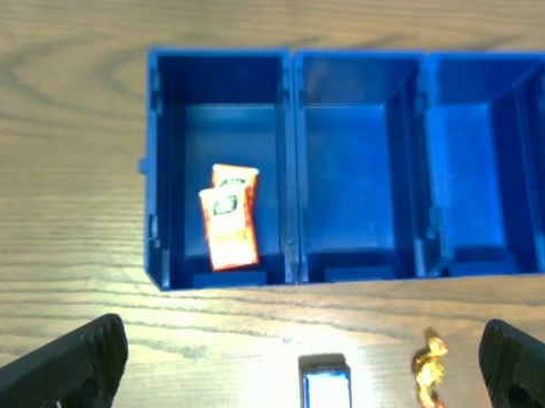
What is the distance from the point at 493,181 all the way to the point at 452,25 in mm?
163

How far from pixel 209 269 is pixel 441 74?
0.800 feet

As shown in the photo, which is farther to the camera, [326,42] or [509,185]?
[326,42]

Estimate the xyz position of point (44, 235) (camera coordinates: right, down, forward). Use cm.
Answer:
(-18.9, 2.6, 31.7)

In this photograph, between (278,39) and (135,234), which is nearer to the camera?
(135,234)

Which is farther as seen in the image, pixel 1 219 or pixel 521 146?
pixel 1 219

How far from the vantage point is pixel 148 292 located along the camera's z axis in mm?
312

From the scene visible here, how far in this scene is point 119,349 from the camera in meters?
0.102

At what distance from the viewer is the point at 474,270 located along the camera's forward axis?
29.0 cm

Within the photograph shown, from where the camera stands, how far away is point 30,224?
31.8 cm

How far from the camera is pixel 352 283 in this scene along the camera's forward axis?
316 mm

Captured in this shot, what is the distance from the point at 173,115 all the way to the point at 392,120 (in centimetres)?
18.4

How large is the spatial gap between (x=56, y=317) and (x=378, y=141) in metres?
0.312

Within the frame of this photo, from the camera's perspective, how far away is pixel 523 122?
285 mm

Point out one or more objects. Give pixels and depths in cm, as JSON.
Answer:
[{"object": "blue tray", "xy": [354, 272], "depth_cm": 28.6}]

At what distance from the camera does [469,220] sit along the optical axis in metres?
0.323

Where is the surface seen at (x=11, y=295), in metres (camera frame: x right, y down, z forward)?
(-0.210, 0.074, 0.309)

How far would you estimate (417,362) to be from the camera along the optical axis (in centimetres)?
30.4
